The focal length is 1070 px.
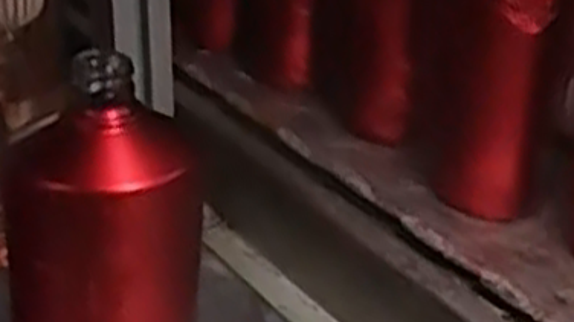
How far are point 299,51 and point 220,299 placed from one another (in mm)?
352

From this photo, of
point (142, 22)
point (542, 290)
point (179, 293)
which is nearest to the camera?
point (179, 293)

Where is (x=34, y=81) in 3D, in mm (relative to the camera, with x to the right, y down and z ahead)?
(-195, -61, 828)

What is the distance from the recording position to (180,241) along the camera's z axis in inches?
18.61

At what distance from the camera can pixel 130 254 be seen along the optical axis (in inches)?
16.69

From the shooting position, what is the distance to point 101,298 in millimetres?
438

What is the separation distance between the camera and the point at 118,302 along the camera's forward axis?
439 millimetres

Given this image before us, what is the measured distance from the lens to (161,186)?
44.1 centimetres

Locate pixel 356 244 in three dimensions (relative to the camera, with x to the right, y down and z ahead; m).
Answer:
(0.045, 0.054, 0.694)

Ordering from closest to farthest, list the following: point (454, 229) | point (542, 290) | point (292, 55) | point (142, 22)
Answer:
1. point (542, 290)
2. point (454, 229)
3. point (142, 22)
4. point (292, 55)

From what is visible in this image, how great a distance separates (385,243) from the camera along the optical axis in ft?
2.251

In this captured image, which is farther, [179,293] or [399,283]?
[399,283]

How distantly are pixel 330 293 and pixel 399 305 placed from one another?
7.6 cm

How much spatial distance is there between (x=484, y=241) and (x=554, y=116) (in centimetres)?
10.6

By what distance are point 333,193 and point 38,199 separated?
0.324 metres

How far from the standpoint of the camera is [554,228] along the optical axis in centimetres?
69.0

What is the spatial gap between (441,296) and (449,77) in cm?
25.4

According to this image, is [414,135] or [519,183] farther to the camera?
[414,135]

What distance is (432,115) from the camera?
0.850 meters

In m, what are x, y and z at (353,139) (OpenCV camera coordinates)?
(0.056, -0.018, 0.897)

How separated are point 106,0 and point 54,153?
34.8cm

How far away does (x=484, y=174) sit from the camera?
0.750m

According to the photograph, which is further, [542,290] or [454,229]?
[454,229]
